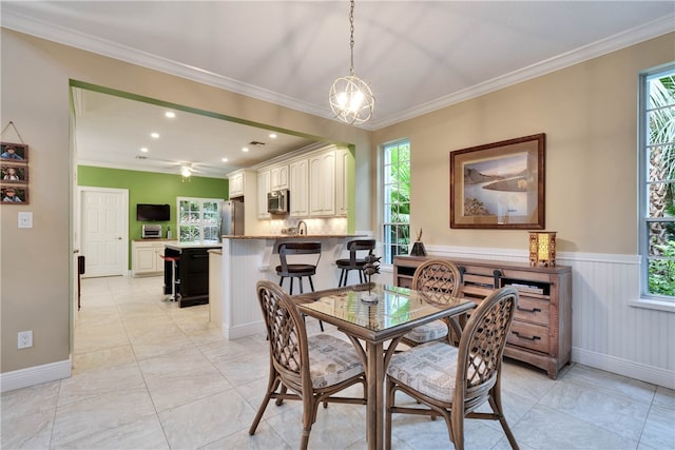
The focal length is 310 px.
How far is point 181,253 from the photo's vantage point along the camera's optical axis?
462 cm

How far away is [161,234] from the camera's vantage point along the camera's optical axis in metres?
7.96

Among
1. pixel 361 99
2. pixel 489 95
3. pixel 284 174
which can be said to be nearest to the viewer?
pixel 361 99

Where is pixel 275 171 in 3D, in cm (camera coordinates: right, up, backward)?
(-130, 113, -650)

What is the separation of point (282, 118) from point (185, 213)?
19.5 feet

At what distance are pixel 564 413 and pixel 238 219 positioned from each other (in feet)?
21.8

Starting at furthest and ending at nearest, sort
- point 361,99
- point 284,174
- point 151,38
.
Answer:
point 284,174 > point 151,38 > point 361,99

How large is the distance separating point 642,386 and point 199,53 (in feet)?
14.7

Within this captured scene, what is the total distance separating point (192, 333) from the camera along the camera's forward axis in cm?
350

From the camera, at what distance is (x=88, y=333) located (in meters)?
3.45

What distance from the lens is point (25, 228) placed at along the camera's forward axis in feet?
7.67

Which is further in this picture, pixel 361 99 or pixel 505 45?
pixel 505 45

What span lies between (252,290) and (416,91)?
2.92 meters

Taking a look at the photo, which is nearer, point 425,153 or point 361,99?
point 361,99

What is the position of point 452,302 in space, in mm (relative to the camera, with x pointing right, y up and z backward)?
(692, -468, -1853)

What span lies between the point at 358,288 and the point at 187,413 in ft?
4.51

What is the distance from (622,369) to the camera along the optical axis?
8.20 ft

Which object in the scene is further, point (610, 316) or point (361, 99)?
point (610, 316)

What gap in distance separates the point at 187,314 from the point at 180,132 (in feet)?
9.23

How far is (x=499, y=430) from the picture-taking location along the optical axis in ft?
6.05

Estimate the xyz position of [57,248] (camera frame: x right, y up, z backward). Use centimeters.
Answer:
(-222, -18, -245)

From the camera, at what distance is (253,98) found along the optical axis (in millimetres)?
3441

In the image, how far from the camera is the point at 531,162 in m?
3.01
